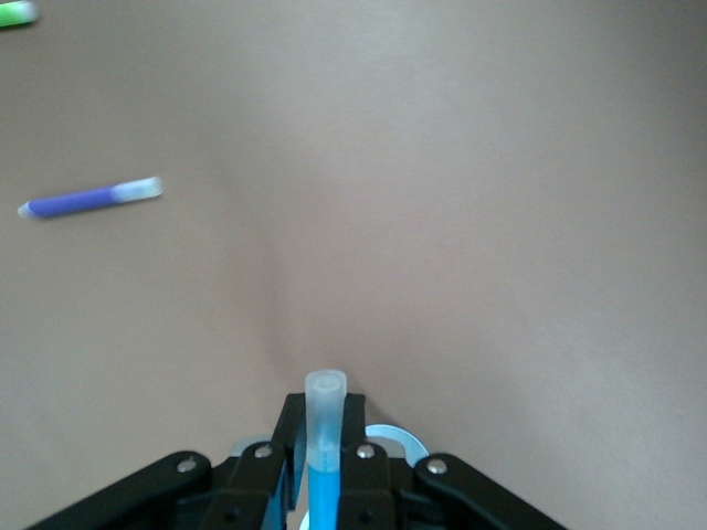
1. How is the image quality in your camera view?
The image is a little soft and grainy, with muted lighting and darker corners.
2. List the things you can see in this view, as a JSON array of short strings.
["black gripper with silver screws", "light blue tube-shaped object with a translucent end", "blue-purple marker-like object with a pale end", "part of a green object with a pale end", "light blue curved object behind the gripper", "plain beige-grey surface"]
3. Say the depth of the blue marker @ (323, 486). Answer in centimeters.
roughly 15.1 cm
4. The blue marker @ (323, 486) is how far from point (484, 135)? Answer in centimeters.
roughly 26.7 cm
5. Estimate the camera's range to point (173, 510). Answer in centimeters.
roughly 10.1 cm
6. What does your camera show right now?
Your black gripper is at the bottom of the view with a light blue, translucent-ended tube between its fingers, above a plain beige-grey surface where a blue-purple marker-like object lies and a green object is partly in view.
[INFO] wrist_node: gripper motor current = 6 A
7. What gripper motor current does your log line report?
The log line reports a gripper motor current of 6 A.
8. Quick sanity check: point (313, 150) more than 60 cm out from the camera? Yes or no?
no
